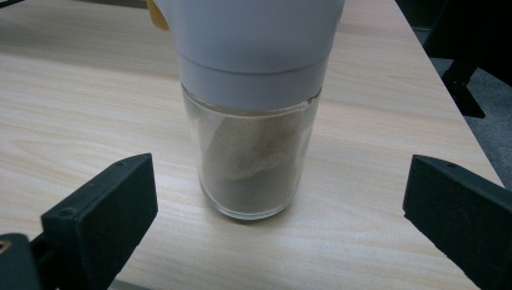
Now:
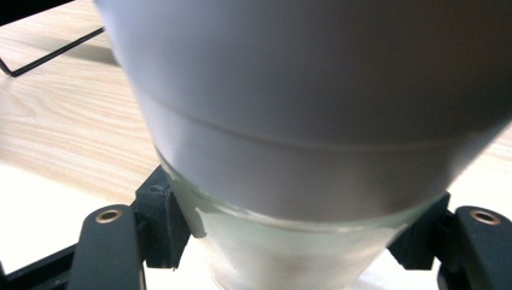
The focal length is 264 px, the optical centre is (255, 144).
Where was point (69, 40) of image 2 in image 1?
out of view
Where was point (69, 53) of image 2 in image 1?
out of view
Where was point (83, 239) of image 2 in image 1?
on the gripper
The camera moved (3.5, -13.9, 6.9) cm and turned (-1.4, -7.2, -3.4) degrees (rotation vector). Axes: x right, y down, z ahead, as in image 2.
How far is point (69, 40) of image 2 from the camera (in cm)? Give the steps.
In image 1: out of view, so can't triangulate
Depth by eye ~ 45.2 cm
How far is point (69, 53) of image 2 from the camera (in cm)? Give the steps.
In image 1: out of view, so can't triangulate
Depth by eye ~ 41.6 cm
